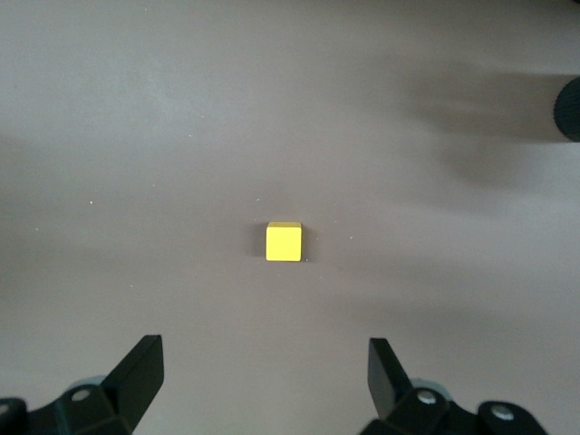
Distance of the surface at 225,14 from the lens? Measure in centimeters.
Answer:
50.5cm
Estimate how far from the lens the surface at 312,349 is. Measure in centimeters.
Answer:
57.9cm
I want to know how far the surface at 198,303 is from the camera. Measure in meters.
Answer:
0.573m
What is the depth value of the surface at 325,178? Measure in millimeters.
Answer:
536mm
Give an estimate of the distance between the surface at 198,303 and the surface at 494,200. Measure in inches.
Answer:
19.4in
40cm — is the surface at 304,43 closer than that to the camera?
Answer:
No
